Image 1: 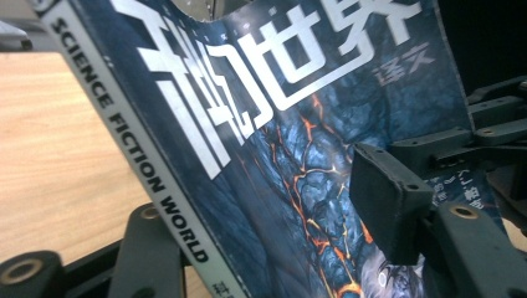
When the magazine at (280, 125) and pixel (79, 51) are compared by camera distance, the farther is the magazine at (280, 125).
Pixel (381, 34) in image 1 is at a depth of 14.8 centimeters.
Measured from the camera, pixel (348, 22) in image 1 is 15.0 centimeters away.
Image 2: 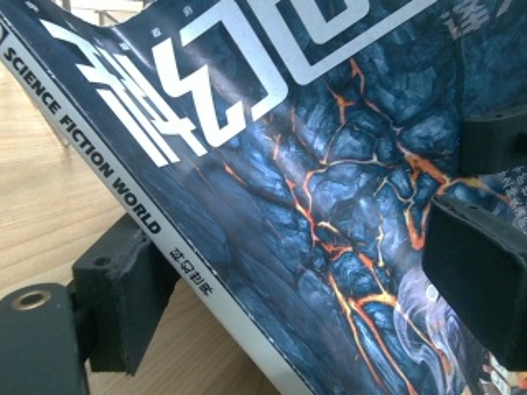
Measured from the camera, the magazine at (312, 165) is 14.1 centimeters away.
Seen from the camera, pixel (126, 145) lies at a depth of 7.5 centimeters.
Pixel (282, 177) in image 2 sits 13.7 centimeters from the camera.
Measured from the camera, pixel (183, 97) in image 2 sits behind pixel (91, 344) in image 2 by 5.4 centimeters.
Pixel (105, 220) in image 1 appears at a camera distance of 20.8 centimeters.
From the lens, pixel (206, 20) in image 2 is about 11.6 centimeters away.
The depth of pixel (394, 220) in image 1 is 7.7 centimeters.
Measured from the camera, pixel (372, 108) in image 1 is 15.2 centimeters away.
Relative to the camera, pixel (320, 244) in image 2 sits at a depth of 13.3 centimeters.
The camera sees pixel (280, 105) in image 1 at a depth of 15.8 centimeters.
